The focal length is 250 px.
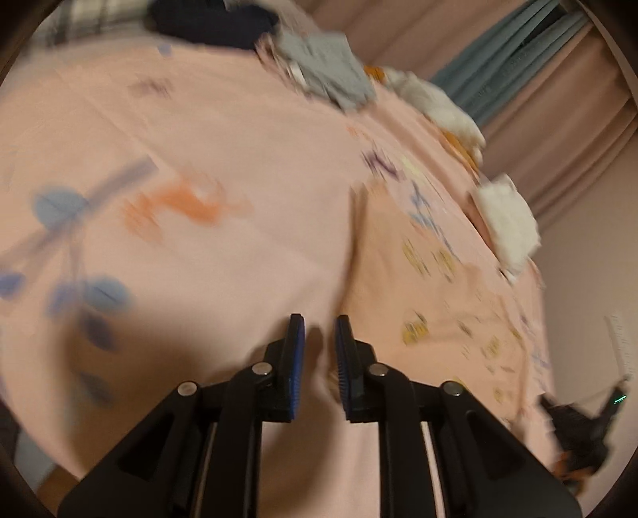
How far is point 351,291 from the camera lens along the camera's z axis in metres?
0.168

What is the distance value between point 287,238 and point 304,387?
10.0 cm

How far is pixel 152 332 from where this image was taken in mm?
89

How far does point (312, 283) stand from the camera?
16.0 cm

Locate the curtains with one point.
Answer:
[558,92]

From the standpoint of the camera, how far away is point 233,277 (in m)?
0.131

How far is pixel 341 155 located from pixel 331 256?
0.190 meters

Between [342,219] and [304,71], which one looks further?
[304,71]

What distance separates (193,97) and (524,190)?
70.69 inches

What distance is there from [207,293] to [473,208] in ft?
2.277

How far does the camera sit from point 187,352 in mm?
95

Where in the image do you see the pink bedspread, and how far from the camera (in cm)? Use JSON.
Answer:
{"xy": [223, 167], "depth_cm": 17.5}

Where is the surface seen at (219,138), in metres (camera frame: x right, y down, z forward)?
(-0.091, -0.112, 0.191)

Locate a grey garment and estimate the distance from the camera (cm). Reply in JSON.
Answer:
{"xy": [327, 75], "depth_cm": 42.6}

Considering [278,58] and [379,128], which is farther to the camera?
[379,128]

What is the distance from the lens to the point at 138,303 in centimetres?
9.2

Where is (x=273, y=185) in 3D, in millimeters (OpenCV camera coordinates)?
(-38, -62, 196)

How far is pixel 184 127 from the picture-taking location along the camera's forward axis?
17.3 cm

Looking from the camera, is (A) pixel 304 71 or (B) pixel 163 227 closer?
(B) pixel 163 227

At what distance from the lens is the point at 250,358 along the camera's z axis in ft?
0.364
